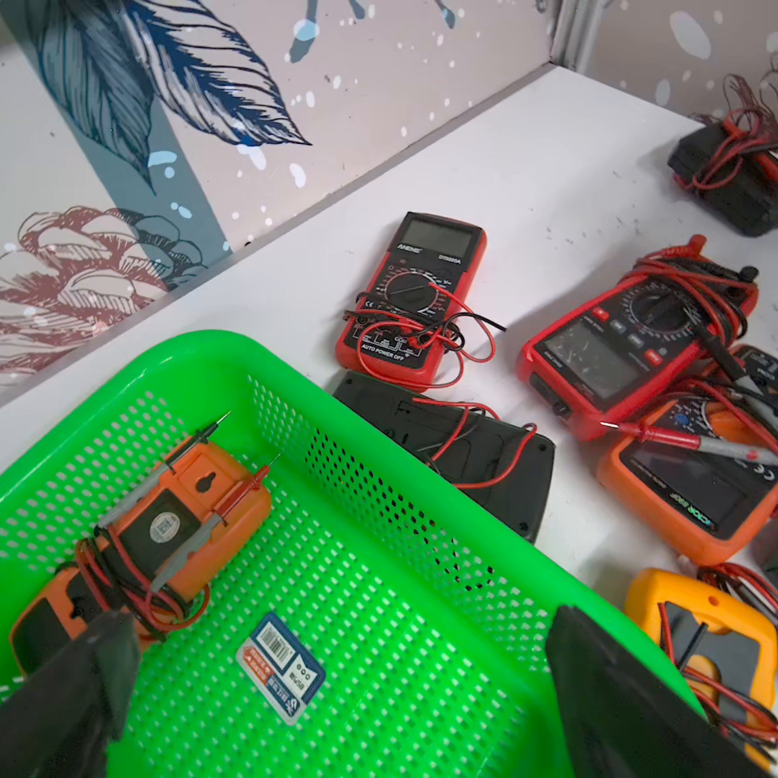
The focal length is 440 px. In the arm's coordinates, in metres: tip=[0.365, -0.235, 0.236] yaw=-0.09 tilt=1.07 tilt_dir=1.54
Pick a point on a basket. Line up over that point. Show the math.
Basket: at (400, 640)
Spot straight below the gripper: (382, 673)
Gap right in the image ≈ 0.013 m
Gap up in the image ≈ 0.017 m
Image right, in the arm's axes = (cos(yaw), sin(yaw)) = (cos(-0.09), sin(-0.09)) = (0.996, -0.090)
Image up, in the arm's axes = (-sin(yaw), cos(yaw)) = (0.090, 0.996)
Move = gap right * image right + gap up * image up = 0.013 * (0.996, -0.090) + 0.017 * (0.090, 0.996) = (0.014, 0.016) m
Goal = tip + move = (0.365, -0.235) + (0.014, 0.016) = (0.379, -0.219) m
Distance to move = sqrt(0.014^2 + 0.016^2) = 0.021 m
Lined up already (within 0.02 m)? 0.021 >= 0.02, so no
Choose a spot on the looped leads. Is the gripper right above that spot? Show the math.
Looped leads: at (131, 587)
Spot straight below the gripper: (382, 673)
Gap right in the image ≈ -0.151 m
Gap up in the image ≈ 0.043 m
Image right, in the arm's axes = (cos(yaw), sin(yaw)) = (cos(-0.09), sin(-0.09)) = (0.996, -0.090)
Image up, in the arm's axes = (-sin(yaw), cos(yaw)) = (0.090, 0.996)
Move = gap right * image right + gap up * image up = -0.151 * (0.996, -0.090) + 0.043 * (0.090, 0.996) = (-0.147, 0.056) m
Goal = tip + move = (0.365, -0.235) + (-0.147, 0.056) = (0.218, -0.179) m
Distance to move = sqrt((-0.147)^2 + 0.056^2) = 0.157 m
Lined up (within 0.02 m)? 0.157 >= 0.02, so no
